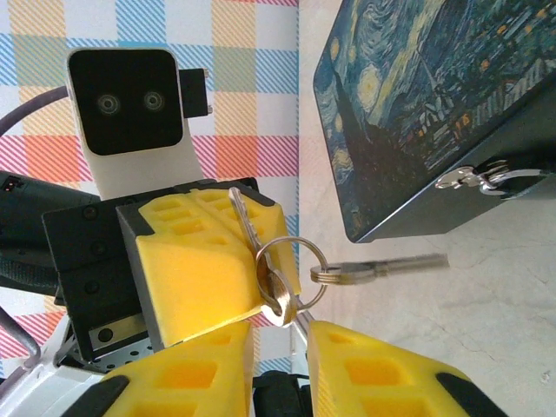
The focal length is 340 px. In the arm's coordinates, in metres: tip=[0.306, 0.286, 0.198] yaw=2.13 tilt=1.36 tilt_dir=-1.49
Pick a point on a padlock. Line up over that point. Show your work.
Padlock: at (477, 180)
Where the gripper would land: right of the image
Gap right in the image ~ -0.059 m
Gap up in the image ~ 0.051 m
Image right, in the arm's axes = (cos(yaw), sin(yaw)) = (cos(2.13), sin(2.13)) = (-0.531, 0.848)
Image up, in the arm's axes = (-sin(yaw), cos(yaw)) = (-0.848, -0.531)
Move = gap right * image right + gap up * image up = -0.059 * (-0.531, 0.848) + 0.051 * (-0.848, -0.531) = (-0.012, -0.077) m
Target = tip + move = (0.306, 0.286) + (-0.012, -0.077) = (0.294, 0.209) m
Distance to move = sqrt((-0.012)**2 + (-0.077)**2) = 0.078 m
Lined up before the move (within 0.02 m)? 0.078 >= 0.02, so no
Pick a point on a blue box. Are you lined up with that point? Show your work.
Blue box: at (408, 96)
Where the gripper would land: right of the image
Gap right in the image ~ -0.080 m
Gap up in the image ~ 0.100 m
Image right, in the arm's axes = (cos(yaw), sin(yaw)) = (cos(2.13), sin(2.13)) = (-0.531, 0.848)
Image up, in the arm's axes = (-sin(yaw), cos(yaw)) = (-0.848, -0.531)
Move = gap right * image right + gap up * image up = -0.080 * (-0.531, 0.848) + 0.100 * (-0.848, -0.531) = (-0.042, -0.121) m
Target = tip + move = (0.306, 0.286) + (-0.042, -0.121) = (0.264, 0.165) m
Distance to move = sqrt((-0.042)**2 + (-0.121)**2) = 0.128 m
Lined up (within 0.02 m)? 0.128 >= 0.02, so no
